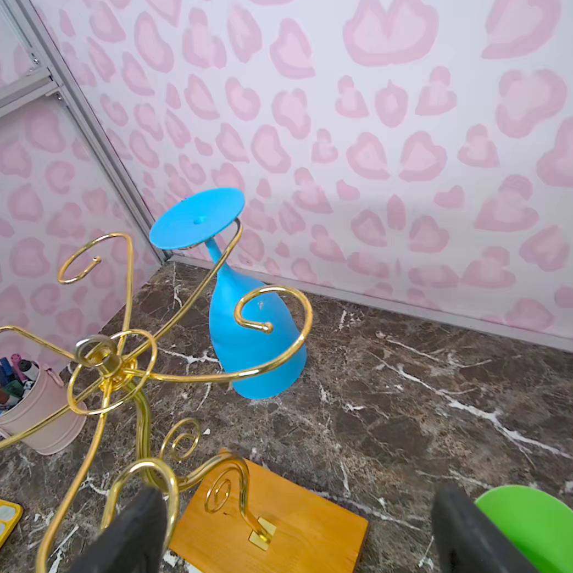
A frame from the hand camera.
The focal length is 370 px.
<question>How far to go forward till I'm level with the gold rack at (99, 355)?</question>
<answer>12.6 cm.</answer>
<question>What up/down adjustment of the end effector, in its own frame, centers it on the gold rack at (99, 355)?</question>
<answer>Down 4.5 cm.</answer>
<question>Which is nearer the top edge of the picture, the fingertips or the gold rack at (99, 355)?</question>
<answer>The gold rack at (99, 355).</answer>
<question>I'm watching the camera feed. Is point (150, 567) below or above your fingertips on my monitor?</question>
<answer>Below.</answer>
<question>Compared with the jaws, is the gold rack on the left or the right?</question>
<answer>Left.</answer>
